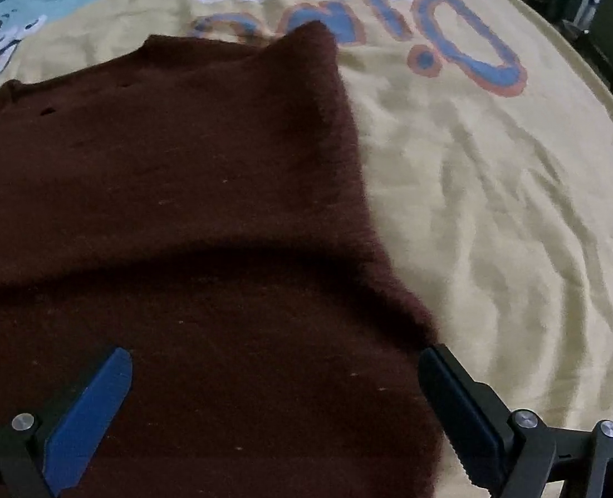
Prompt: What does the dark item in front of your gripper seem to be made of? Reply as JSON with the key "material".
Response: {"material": "soft fabric"}

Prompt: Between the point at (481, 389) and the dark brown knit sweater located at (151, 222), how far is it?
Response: 18.4cm

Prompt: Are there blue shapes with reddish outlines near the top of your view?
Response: Yes, there are.

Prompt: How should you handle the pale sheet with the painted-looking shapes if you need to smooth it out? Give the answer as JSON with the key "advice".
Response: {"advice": "Pinch it gently near an edge and pull slowly so the wrinkles flatten without tearing or snagging it."}

